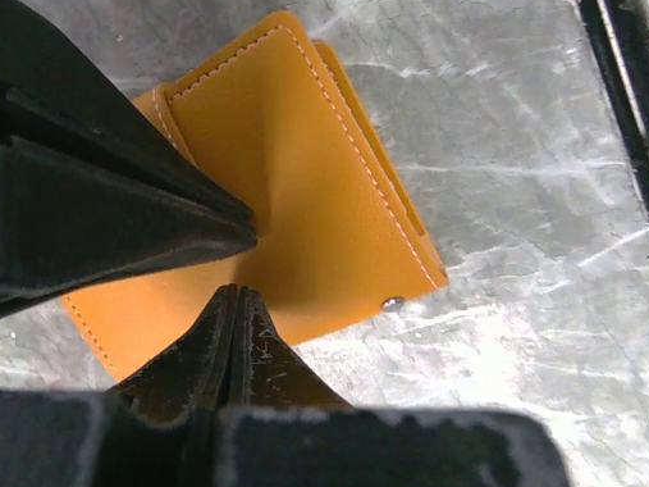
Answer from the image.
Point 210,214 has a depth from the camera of 12 centimeters.
